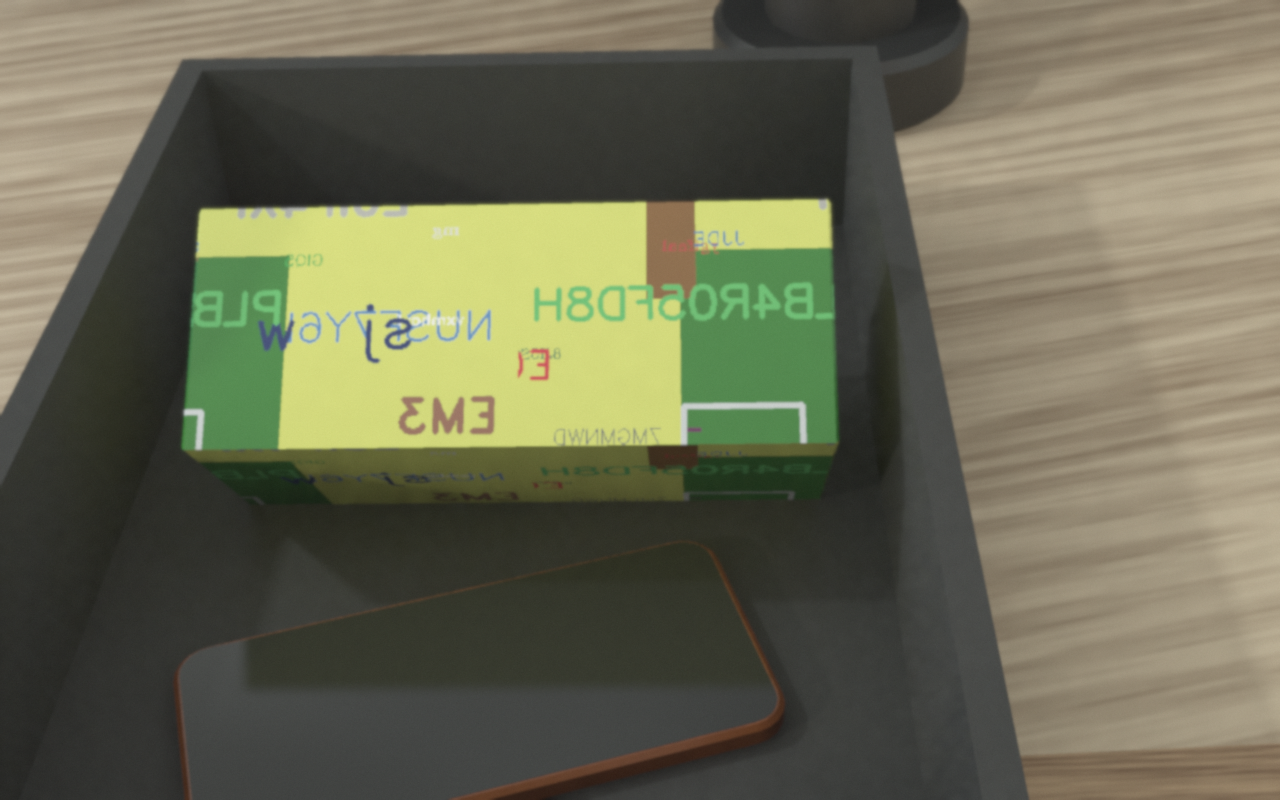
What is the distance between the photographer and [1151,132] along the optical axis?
711 millimetres

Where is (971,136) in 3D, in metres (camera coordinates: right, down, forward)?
(0.142, -0.113, 0.713)

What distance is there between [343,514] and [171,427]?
80 mm

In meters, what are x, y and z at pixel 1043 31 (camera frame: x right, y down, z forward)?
(0.191, -0.175, 0.788)

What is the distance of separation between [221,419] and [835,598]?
18.6 centimetres

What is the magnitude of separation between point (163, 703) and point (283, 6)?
465 mm

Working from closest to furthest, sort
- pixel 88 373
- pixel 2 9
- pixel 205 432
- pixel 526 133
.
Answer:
pixel 205 432
pixel 88 373
pixel 526 133
pixel 2 9

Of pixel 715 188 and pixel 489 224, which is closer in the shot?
pixel 489 224

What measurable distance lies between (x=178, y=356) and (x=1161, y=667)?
343 millimetres

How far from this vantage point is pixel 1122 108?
0.728m

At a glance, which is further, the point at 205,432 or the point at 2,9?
the point at 2,9

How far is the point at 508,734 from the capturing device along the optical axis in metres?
0.446

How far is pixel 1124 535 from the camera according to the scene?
51.6 centimetres

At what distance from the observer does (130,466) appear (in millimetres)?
535

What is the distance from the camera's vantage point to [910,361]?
18.32 inches

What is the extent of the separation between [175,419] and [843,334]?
0.774 feet

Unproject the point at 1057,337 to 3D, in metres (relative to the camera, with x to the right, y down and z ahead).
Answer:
(0.150, -0.022, 0.598)

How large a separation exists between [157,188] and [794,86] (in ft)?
0.760

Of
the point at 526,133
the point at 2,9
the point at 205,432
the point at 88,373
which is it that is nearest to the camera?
the point at 205,432

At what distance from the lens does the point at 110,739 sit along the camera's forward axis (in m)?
0.460

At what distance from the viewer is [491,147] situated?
25.04 inches

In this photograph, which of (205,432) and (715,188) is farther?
(715,188)

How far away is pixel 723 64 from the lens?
61.2cm
